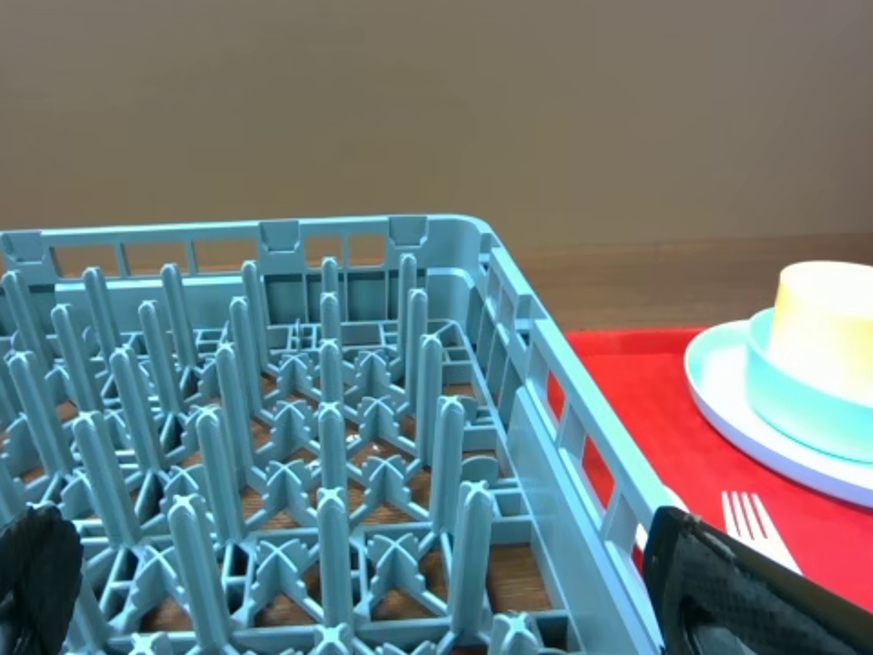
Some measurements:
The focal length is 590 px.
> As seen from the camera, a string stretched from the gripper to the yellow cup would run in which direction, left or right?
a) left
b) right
b)
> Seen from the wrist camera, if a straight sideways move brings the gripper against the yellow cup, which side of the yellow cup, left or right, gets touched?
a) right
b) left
b)
